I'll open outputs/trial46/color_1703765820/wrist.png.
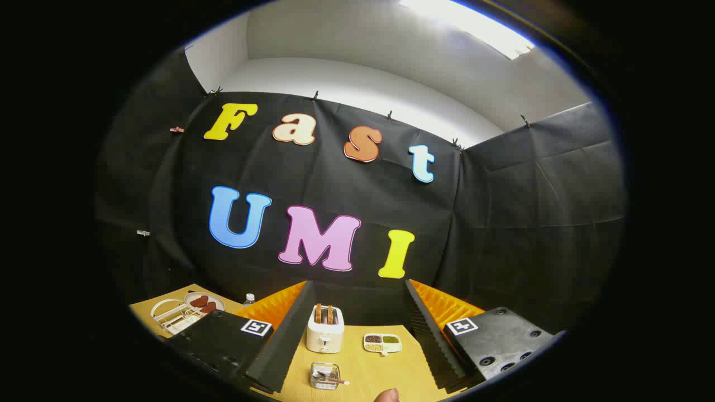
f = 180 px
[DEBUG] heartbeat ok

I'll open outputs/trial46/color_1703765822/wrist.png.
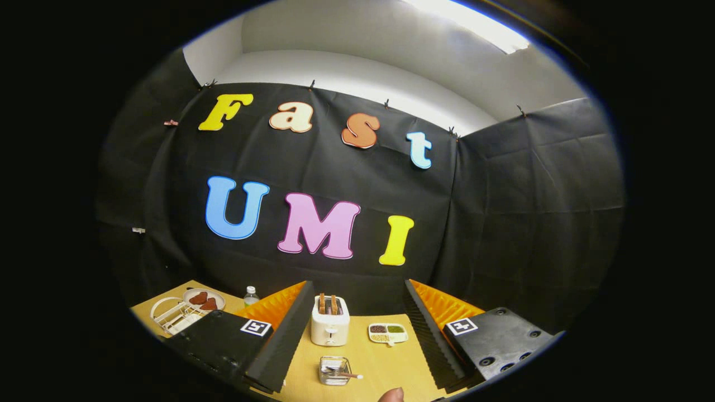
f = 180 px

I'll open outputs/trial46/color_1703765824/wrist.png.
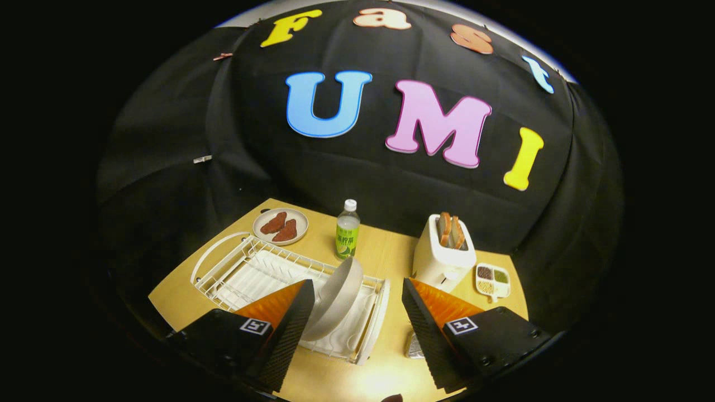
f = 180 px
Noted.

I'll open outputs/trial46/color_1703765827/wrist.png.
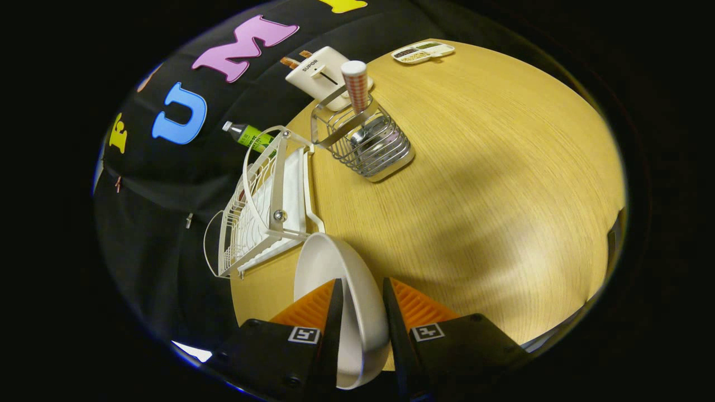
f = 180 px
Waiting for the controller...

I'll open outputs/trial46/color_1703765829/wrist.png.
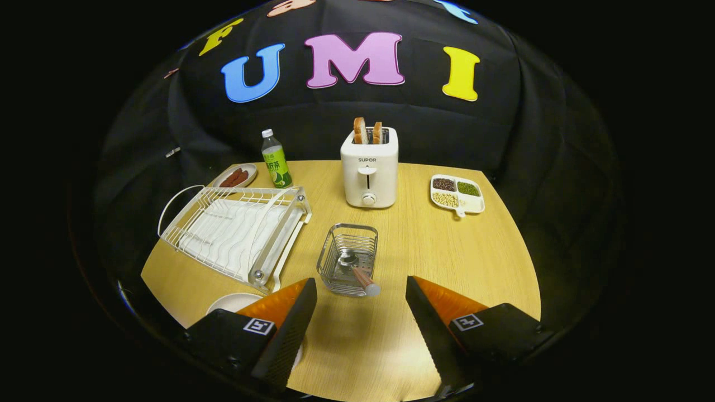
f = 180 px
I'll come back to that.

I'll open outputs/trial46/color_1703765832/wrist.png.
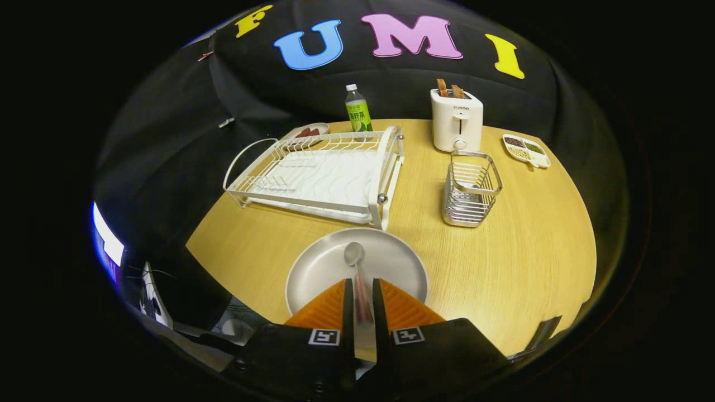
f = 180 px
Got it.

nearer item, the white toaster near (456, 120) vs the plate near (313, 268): plate
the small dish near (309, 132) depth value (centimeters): 64
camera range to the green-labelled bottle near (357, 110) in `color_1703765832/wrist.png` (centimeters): 43
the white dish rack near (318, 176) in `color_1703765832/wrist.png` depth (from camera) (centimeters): 43
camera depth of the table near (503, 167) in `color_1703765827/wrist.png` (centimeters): 14
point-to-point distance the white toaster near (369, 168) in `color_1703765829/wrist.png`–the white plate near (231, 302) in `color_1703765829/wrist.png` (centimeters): 41
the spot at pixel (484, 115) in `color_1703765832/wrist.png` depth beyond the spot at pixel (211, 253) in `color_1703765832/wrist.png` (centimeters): 18
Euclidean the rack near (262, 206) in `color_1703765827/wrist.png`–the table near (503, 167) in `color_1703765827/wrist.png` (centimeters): 47
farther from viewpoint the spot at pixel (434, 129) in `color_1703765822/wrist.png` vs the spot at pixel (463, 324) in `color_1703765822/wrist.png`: spot at pixel (434, 129) in `color_1703765822/wrist.png`
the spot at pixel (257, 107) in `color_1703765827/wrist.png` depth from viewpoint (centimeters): 51
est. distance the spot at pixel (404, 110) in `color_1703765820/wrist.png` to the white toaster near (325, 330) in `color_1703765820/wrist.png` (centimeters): 167
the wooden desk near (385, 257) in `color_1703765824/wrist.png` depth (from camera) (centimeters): 54
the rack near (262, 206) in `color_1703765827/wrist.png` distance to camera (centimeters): 40
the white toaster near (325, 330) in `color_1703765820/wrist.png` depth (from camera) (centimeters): 44
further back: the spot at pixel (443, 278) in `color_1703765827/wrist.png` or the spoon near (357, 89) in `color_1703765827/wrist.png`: spot at pixel (443, 278) in `color_1703765827/wrist.png`
